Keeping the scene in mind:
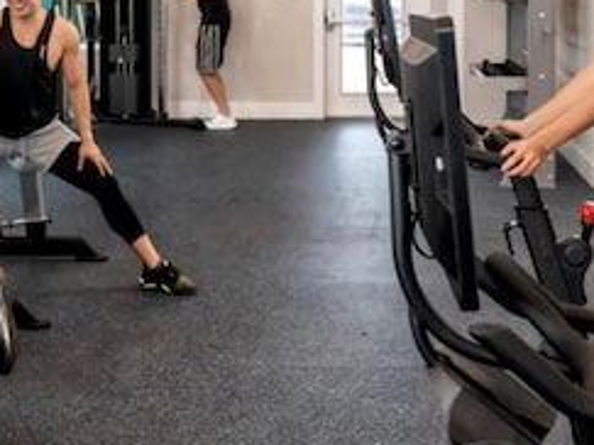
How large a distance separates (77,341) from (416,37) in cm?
257

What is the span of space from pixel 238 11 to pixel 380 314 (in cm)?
610

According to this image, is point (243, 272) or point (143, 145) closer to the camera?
point (243, 272)

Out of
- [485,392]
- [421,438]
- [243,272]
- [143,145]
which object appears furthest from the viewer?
[143,145]

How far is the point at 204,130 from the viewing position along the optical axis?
969 cm

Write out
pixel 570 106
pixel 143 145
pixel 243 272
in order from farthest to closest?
pixel 143 145, pixel 243 272, pixel 570 106

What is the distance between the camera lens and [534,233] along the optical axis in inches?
131

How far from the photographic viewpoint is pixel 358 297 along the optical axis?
4.94 metres

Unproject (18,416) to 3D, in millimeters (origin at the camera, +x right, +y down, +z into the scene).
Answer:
(-765, 533, 3563)

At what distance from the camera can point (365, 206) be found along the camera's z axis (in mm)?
6804

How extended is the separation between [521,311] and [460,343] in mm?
135

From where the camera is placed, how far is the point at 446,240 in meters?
1.91

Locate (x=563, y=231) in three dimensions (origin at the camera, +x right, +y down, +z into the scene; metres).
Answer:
(1.22, 0.03, 6.17)

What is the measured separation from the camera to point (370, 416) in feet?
11.9

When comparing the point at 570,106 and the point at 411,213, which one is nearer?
the point at 411,213

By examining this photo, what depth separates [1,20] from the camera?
189 inches

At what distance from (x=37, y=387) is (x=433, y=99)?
2.29 meters

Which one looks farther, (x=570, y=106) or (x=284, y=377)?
(x=284, y=377)

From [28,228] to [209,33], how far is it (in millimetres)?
4717

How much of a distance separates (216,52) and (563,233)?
14.5 feet

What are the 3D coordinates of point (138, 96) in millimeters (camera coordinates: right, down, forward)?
(-1224, -969, 9940)

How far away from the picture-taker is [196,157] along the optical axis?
27.8 feet

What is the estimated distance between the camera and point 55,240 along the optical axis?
546 centimetres
